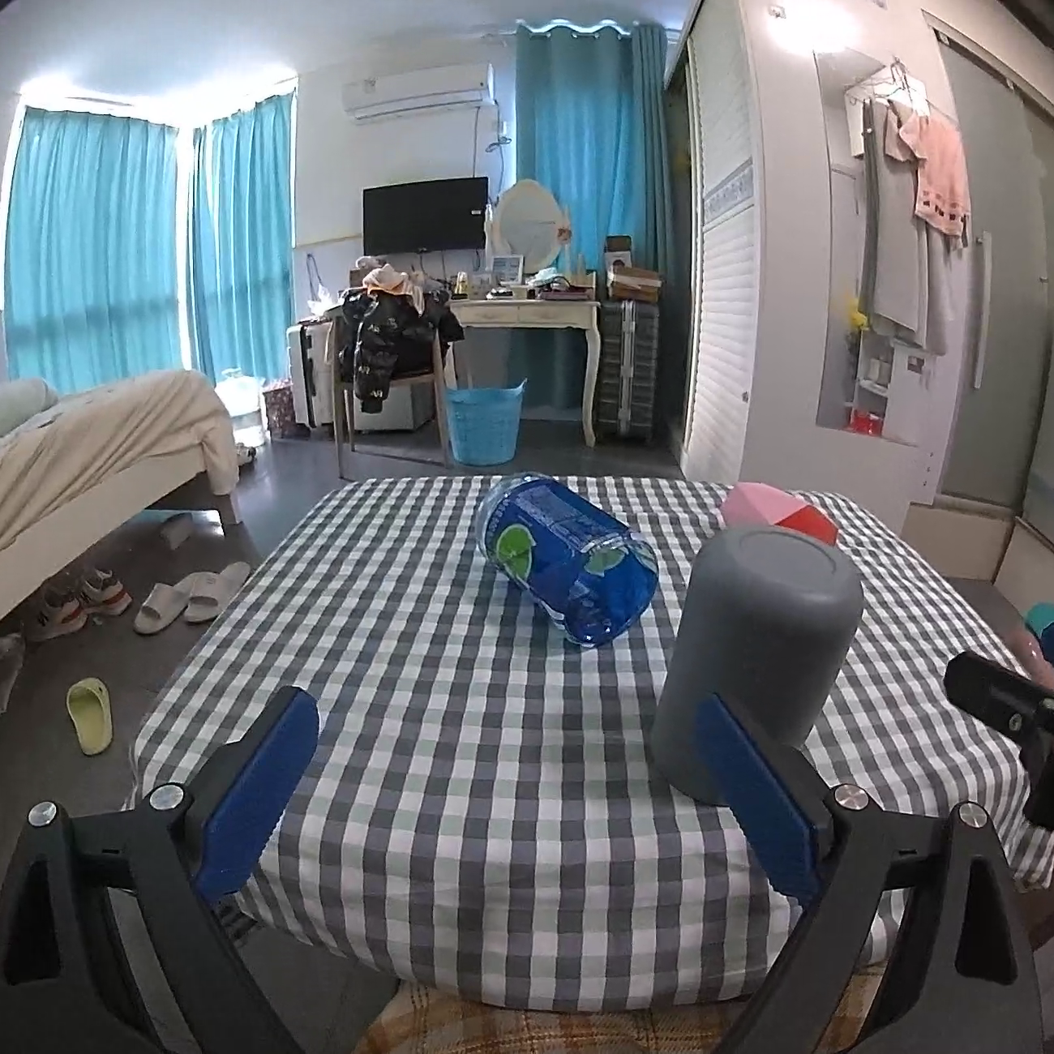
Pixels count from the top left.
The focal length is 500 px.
**Would the lens need a shorter focus distance for the grey cup than for the blue-labelled plastic bottle at x=567, y=559?**
Yes.

**If this photo were printed as a transparency, would the grey cup appear on the left or right when viewed face-up?**
Right.

**Horizontally in the camera view, the space between the grey cup and the blue-labelled plastic bottle at x=567, y=559 lies on which side of the blue-labelled plastic bottle at x=567, y=559, right or left?**
Right.

**Which fits the blank to make this true, closer to or farther from: 'the blue-labelled plastic bottle at x=567, y=559 is ___ the camera than the grey cup'?**
Farther from.

